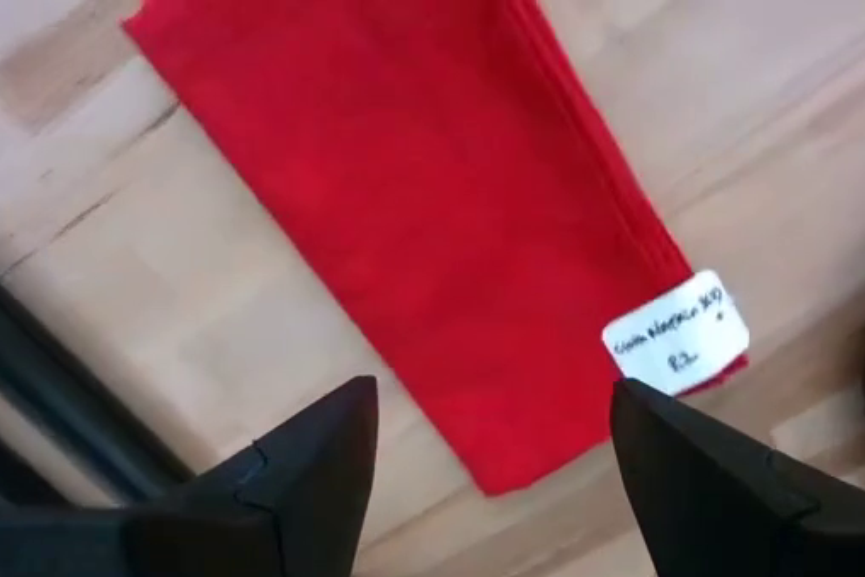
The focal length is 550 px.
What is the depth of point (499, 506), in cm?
25.4
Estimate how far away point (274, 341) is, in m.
0.224
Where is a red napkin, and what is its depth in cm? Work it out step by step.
Position in the image: (399, 116)
Edges: (314, 267), (570, 70)
Size in pixels = √((570 − 314)² + (267 − 70)²) = 323 px
Actual size ≈ 11.6 cm
Distance = focal length × actual size ÷ size in pixels = 550 × 11.6 ÷ 323 = 19.8 cm
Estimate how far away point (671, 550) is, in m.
0.083
